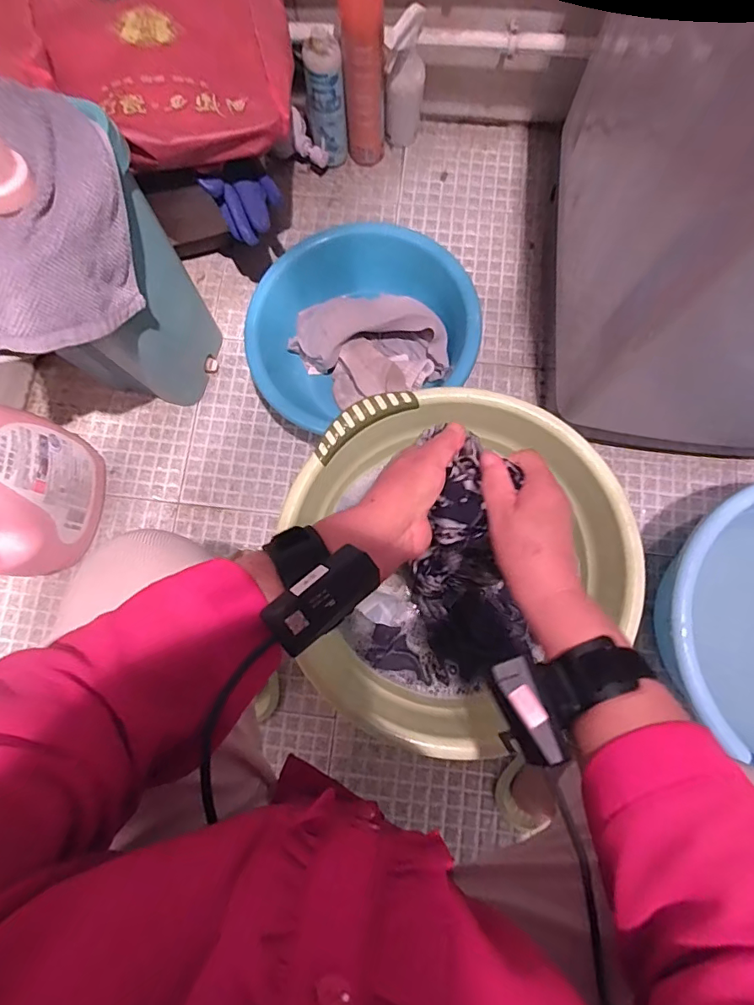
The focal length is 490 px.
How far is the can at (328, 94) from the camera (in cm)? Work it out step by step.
Opposite edges: (320, 36), (331, 168)
Physical size ≈ 21.8 cm
Size in the image = √((331 - 320)² + (168 - 36)²) = 132 px
Depth = focal length · physical size / size in the image = 490 · 21.8 / 132 = 80.9 cm
